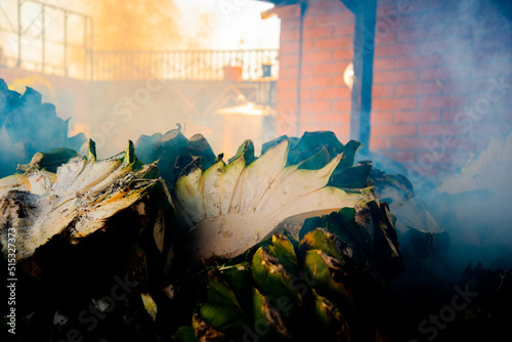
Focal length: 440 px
<question>Range to the red brick near (418, 89)?</question>
<answer>2282 mm.</answer>
<question>Range to the point at (98, 262)?</question>
<answer>570 mm.</answer>
<question>Range to the point at (368, 91)?</question>
<answer>2467 mm.</answer>
